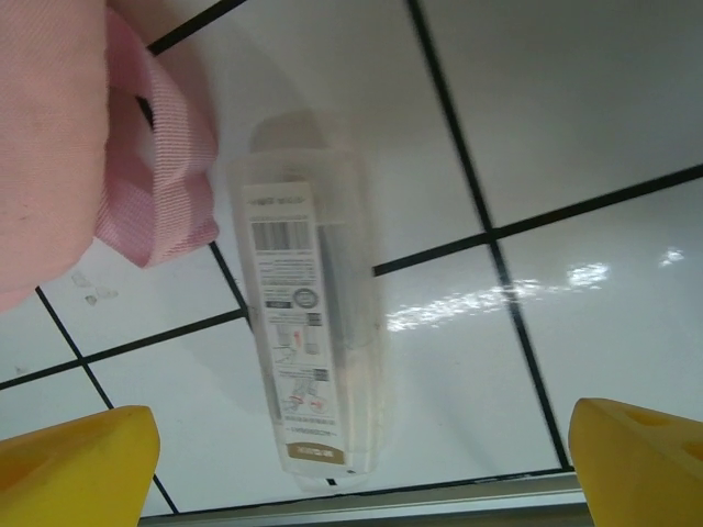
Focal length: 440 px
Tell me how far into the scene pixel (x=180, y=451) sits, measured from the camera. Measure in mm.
around 216 millimetres
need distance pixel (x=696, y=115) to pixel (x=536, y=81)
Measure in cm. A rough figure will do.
around 4 centimetres
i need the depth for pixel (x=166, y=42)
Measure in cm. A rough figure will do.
around 15 centimetres
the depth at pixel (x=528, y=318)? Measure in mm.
around 149 millimetres
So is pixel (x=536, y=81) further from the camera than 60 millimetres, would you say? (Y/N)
Y
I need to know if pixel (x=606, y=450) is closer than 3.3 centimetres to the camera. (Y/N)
N
